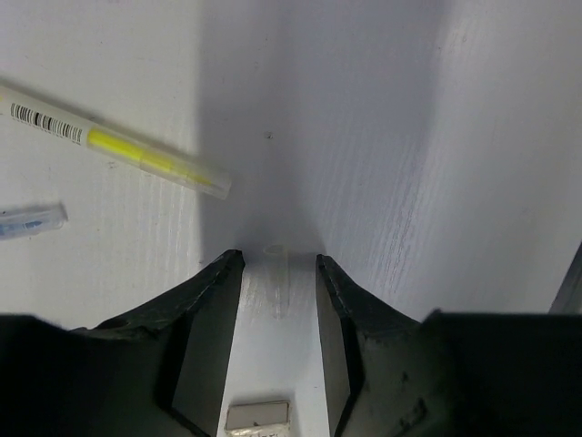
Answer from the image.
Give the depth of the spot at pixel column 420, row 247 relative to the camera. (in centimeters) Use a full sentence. The depth at the spot at pixel column 420, row 247 is 15 centimeters.
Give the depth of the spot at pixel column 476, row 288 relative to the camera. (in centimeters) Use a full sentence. The depth at the spot at pixel column 476, row 288 is 16 centimeters.
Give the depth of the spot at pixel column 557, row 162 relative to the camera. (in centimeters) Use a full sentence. The depth at the spot at pixel column 557, row 162 is 14 centimeters.
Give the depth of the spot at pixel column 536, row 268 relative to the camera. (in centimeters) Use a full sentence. The depth at the spot at pixel column 536, row 268 is 15 centimeters.
